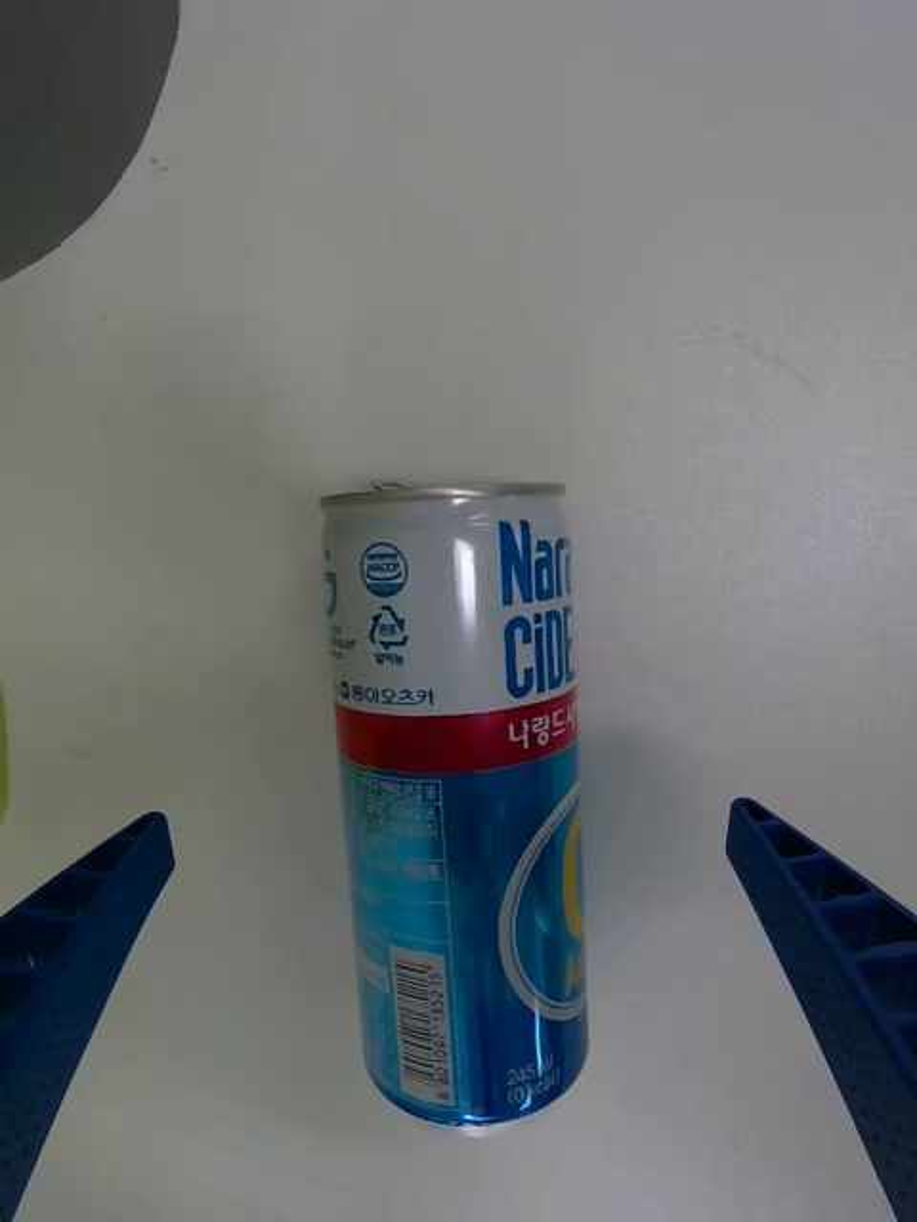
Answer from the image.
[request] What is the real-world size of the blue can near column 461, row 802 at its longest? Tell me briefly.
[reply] 5.0 inches end to end.
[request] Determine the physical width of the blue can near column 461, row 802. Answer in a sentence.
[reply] I'd say 1.9 inches.
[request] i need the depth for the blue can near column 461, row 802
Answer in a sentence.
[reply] That's 5.6 inches.
